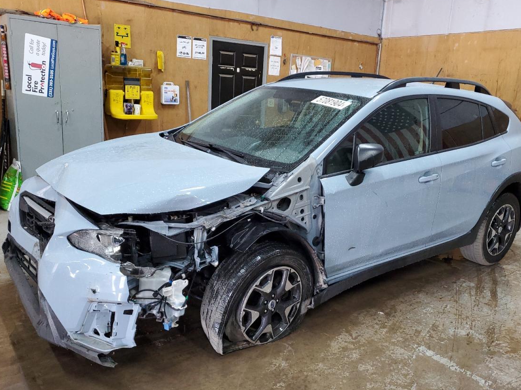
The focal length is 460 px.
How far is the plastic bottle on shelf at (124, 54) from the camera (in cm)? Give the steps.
Endpoints: (123, 43), (123, 65)
True span ≈ 26.9 cm
Span in pixels = 65 − 43 = 22 px
Depth = focal length × true span ÷ span in pixels = 460 × 26.9 ÷ 22 = 562.5 cm
